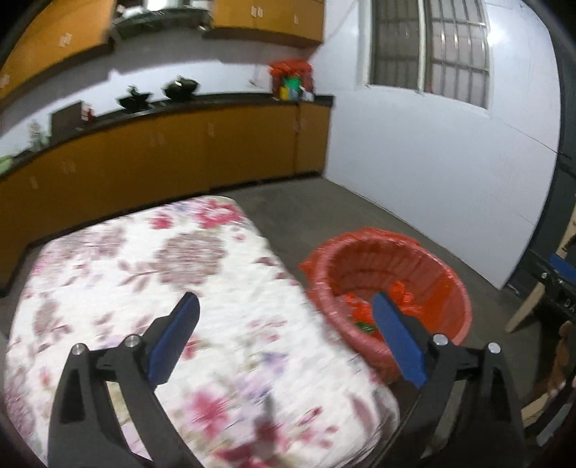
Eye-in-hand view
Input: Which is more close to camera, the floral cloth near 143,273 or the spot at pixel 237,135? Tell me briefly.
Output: Going with the floral cloth near 143,273.
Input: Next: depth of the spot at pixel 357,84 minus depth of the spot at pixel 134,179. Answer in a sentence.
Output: It's 0.21 m deeper.
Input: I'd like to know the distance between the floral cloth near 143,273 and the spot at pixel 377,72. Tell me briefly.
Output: Just about 2.17 m.
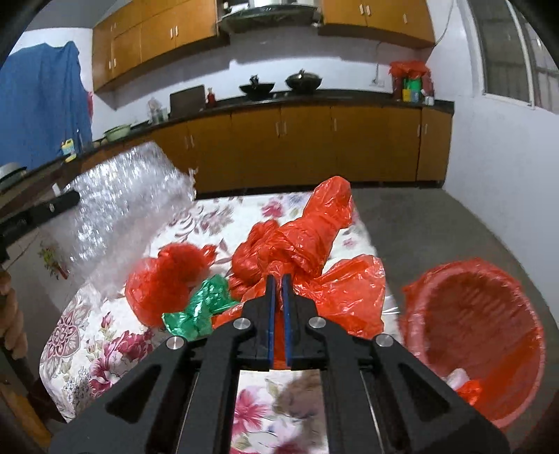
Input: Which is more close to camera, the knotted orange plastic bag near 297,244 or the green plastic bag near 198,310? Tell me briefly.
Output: Going with the knotted orange plastic bag.
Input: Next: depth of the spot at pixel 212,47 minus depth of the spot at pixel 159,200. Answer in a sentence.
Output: It's 1.28 m deeper.
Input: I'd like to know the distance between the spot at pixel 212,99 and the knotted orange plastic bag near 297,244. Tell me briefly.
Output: Just about 2.20 m.
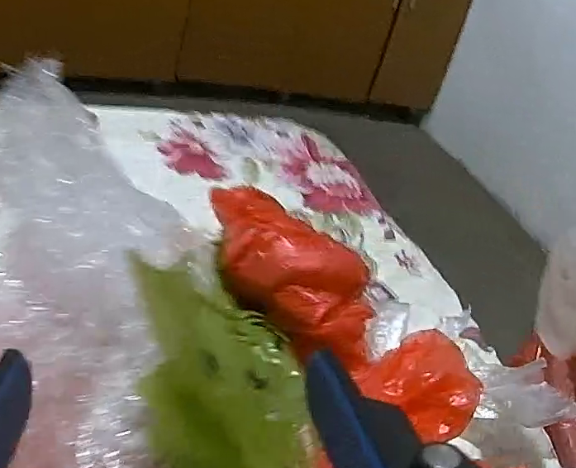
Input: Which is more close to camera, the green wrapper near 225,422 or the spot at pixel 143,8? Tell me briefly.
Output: Going with the green wrapper near 225,422.
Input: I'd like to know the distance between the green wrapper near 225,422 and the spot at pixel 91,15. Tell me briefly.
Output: Just about 1.56 m.
